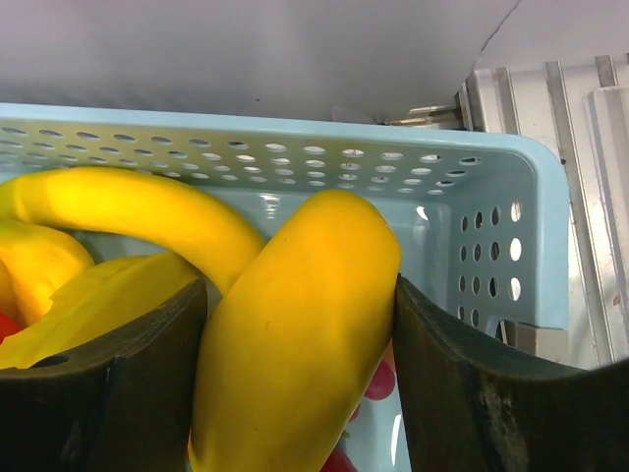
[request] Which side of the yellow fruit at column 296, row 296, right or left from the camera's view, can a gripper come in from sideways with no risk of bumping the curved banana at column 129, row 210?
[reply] Right
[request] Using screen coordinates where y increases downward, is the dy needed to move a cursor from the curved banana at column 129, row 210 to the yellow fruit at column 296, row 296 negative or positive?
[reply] Positive
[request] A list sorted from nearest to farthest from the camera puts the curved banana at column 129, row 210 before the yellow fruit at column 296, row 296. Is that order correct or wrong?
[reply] Wrong
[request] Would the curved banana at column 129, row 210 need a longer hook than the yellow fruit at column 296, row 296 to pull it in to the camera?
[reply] Yes
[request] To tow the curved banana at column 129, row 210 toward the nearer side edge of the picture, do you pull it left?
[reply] Yes
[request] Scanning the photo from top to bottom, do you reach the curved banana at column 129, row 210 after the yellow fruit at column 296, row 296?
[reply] No
